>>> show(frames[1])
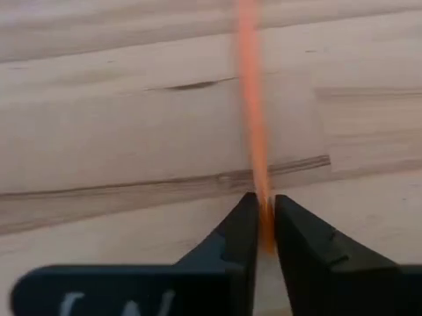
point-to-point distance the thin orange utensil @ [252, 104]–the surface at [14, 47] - 9.4 cm
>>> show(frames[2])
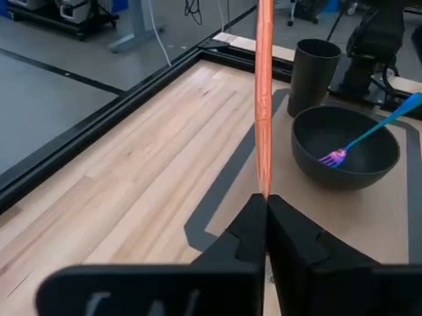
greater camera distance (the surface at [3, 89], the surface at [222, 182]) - The surface at [3, 89]
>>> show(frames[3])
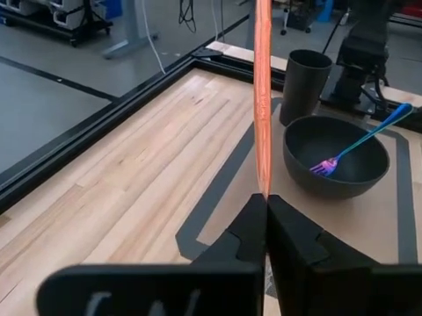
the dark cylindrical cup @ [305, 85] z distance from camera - 46.6 cm
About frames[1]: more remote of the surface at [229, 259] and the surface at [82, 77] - The surface at [82, 77]
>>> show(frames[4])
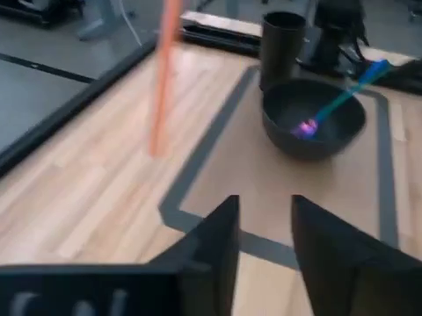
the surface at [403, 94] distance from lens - 54.3 cm
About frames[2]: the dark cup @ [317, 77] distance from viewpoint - 45.8 cm
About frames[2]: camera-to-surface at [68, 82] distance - 233.8 cm
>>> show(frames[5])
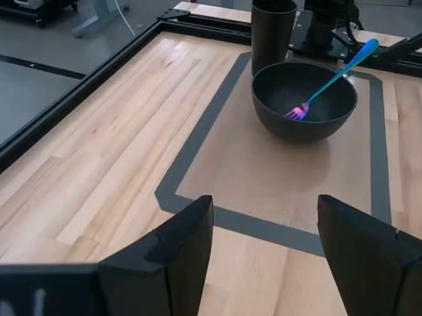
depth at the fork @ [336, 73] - 41.7 cm
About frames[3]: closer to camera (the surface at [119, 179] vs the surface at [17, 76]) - The surface at [119, 179]
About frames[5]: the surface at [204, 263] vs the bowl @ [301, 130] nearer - The surface at [204, 263]
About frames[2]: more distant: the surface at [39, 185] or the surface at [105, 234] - The surface at [39, 185]
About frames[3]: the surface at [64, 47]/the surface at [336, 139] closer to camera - The surface at [336, 139]
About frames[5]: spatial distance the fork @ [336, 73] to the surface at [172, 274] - 43.4 cm
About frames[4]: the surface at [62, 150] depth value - 43.6 cm
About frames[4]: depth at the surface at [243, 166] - 41.1 cm
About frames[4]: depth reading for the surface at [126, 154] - 42.8 cm
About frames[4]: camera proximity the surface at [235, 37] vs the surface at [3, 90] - The surface at [235, 37]
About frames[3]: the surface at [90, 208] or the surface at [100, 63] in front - The surface at [90, 208]
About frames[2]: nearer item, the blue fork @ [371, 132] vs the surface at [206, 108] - The blue fork @ [371, 132]
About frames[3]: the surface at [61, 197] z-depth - 40.3 cm
